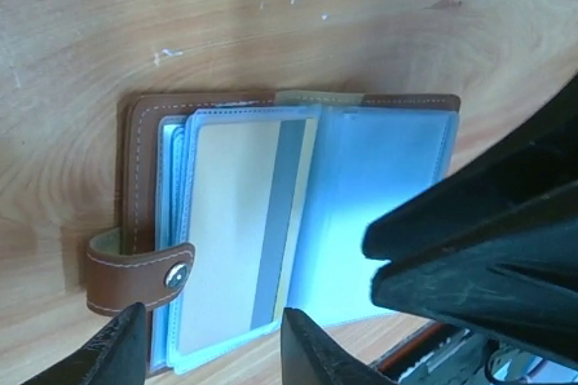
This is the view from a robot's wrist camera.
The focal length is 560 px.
Looking at the image, how far left or right of the fingertips is the card holder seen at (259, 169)?
Answer:
0.015 m to the right.
How far forward, along the gripper's axis, is the card holder from the tips of the jaws?
Answer:
0.064 m.
